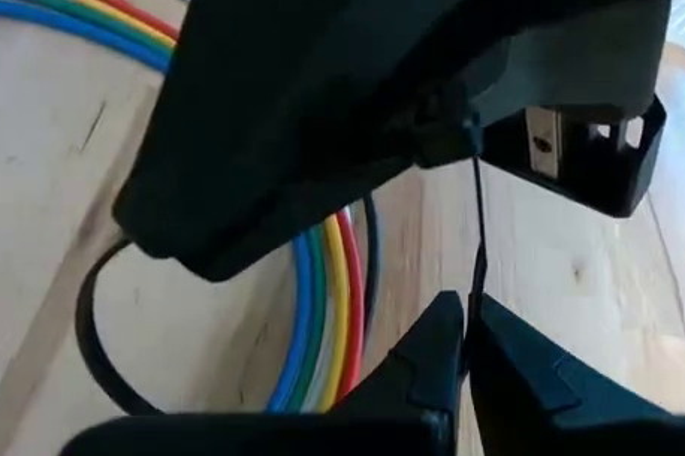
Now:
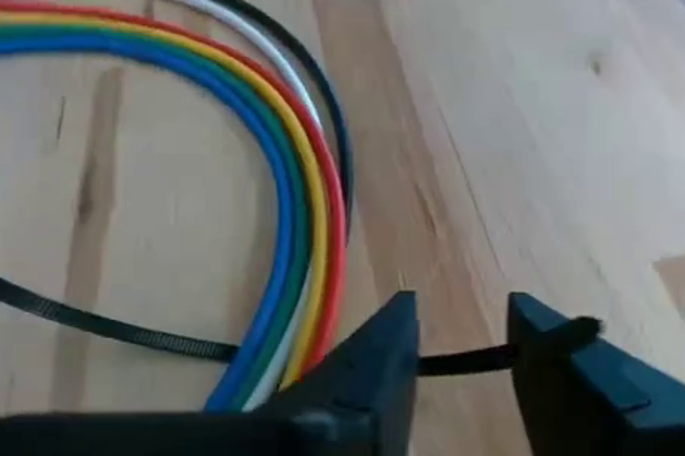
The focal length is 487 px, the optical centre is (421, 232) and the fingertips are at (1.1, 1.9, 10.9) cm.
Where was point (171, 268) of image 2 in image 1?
[148, 331]
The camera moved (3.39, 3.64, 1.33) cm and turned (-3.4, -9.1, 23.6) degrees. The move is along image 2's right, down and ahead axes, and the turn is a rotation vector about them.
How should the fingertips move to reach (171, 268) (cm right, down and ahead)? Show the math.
Match in image 1: (148, 331)
Lens distortion: small
Without the rotation = (148, 331) rotated by (3.4, 9.1, -23.6) degrees = (294, 375)
Disparity in x = 294 − 171 = 123 px
Pixels from centre = 294 − 421 = -127 px
Depth = (focal length × move right − pixels from centre × move ahead) / disparity = (487 × 3.39 − (-127) × 1.33) / 123 = (1650.93 − (-168.91)) / 123 = 1819.84 / 123 = 14.8 cm
Right of the camera = (x − centre x) × depth / focal length = (171 − 421) × 14.8 / 487 = -7.6 cm
Down from the camera = (y − centre y) × depth / focal length = (268 − 232) × 14.8 / 487 = 1.1 cm
Offset = (right, down, depth) − fingertips = (-7.6, 1.1, 14.8) − (1.1, 1.9, 10.9) = (-8.7, -0.8, 3.9) cm
Would closing now pinch that exact spot? no
